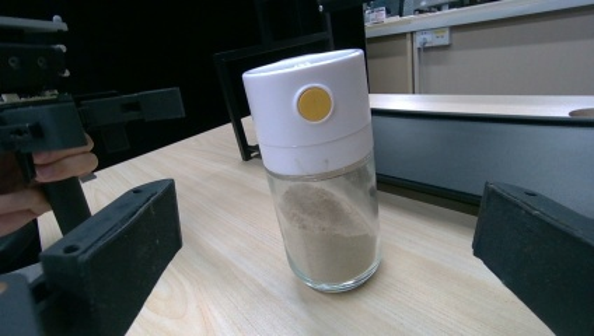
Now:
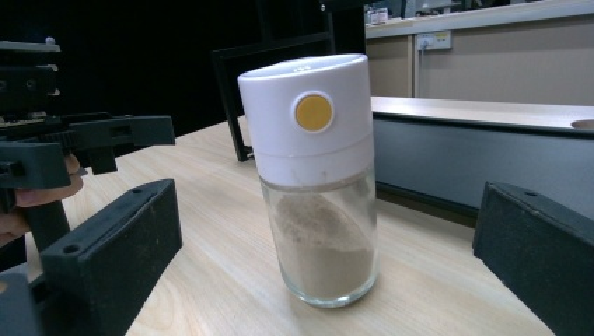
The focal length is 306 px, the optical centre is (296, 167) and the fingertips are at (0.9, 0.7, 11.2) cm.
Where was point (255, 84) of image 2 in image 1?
[259, 79]
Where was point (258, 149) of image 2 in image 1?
[263, 140]
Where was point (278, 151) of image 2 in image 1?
[281, 142]
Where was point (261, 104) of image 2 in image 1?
[265, 97]
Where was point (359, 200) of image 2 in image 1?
[361, 189]
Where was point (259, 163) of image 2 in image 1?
[265, 154]
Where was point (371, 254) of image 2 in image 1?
[374, 239]
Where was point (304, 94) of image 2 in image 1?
[305, 87]
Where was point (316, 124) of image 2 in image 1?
[317, 115]
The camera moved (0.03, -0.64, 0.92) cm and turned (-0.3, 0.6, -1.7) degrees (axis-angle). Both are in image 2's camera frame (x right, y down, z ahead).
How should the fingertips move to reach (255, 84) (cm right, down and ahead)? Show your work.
In image 1: (259, 79)
Lens distortion: small
Without the rotation = (259, 79) rotated by (0.3, -0.6, 1.7) degrees = (258, 76)
Parallax in y = 76 - 84 = -8 px, too small to triangulate
Depth ≈ 14.3 cm
Right of the camera = (x - centre x) × depth / focal length = (255 - 296) × 14.3 / 306 = -1.9 cm
Down from the camera = (y - centre y) × depth / focal length = (84 - 167) × 14.3 / 306 = -3.9 cm
From the fingertips = (right, down, depth) - fingertips = (-1.9, -3.9, 14.3) - (0.9, 0.7, 11.2) = (-2.8, -4.6, 3.1) cm
Is that point where the fingertips would close? no
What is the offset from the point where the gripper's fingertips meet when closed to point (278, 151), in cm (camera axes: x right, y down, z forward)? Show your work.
In image 1: (281, 142)
Lens distortion: small
Without the rotation = (281, 142) rotated by (0.3, -0.6, 1.7) degrees = (279, 140)
Parallax in y = 140 - 151 = -11 px
Pixels from centre = 140 - 167 = -27 px
Depth = (focal length × move down - pixels from centre × move ahead) / parallax = (306 × (-0.64) - (-27) × 0.92) / (-11) = (-195.84 - (-24.84)) / (-11) = -171 / (-11) = 15.5 cm
Right of the camera = (x - centre x) × depth / focal length = (278 - 296) × 15.5 / 306 = -0.9 cm
Down from the camera = (y - centre y) × depth / focal length = (151 - 167) × 15.5 / 306 = -0.8 cm
From the fingertips = (right, down, depth) - fingertips = (-0.9, -0.8, 15.5) - (0.9, 0.7, 11.2) = (-1.8, -1.5, 4.3) cm
Is that point where the fingertips would close? no
